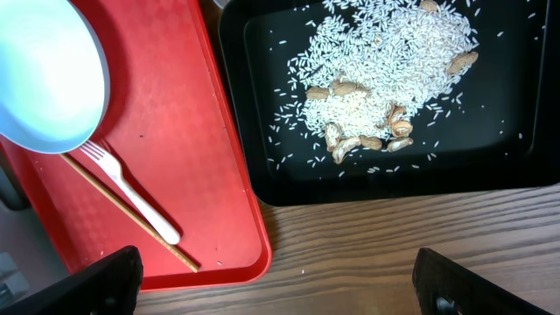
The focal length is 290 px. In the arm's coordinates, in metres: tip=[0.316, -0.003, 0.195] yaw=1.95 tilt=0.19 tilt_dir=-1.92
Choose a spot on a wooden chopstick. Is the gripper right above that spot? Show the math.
Wooden chopstick: at (90, 178)
Spot straight below the gripper: (307, 132)
Error right in the picture ≈ -0.263 m
Error up in the picture ≈ -0.068 m
Picture right, in the arm's axes = (cos(yaw), sin(yaw)) = (cos(1.95), sin(1.95)) = (-0.370, 0.929)
Picture up, in the arm's axes = (-sin(yaw), cos(yaw)) = (-0.929, -0.370)
Move = error right × picture right + error up × picture up = -0.263 × (-0.370, 0.929) + (-0.068) × (-0.929, -0.370) = (0.160, -0.219) m
Goal = tip + move = (0.316, -0.003) + (0.160, -0.219) = (0.476, -0.222) m
Distance to move = √(0.160² + (-0.219)²) = 0.271 m
Lined up (within 0.02 m)? 0.271 ≥ 0.02, so no
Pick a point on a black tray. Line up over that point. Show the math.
Black tray: at (486, 161)
Spot straight below the gripper: (307, 132)
Error right in the picture ≈ 0.169 m
Error up in the picture ≈ -0.020 m
Picture right, in the arm's axes = (cos(yaw), sin(yaw)) = (cos(1.95), sin(1.95)) = (-0.370, 0.929)
Picture up, in the arm's axes = (-sin(yaw), cos(yaw)) = (-0.929, -0.370)
Move = error right × picture right + error up × picture up = 0.169 × (-0.370, 0.929) + (-0.020) × (-0.929, -0.370) = (-0.044, 0.164) m
Goal = tip + move = (0.316, -0.003) + (-0.044, 0.164) = (0.272, 0.161) m
Distance to move = √((-0.044)² + 0.164²) = 0.170 m
Already lined up (within 0.02 m)? 0.170 ≥ 0.02, so no
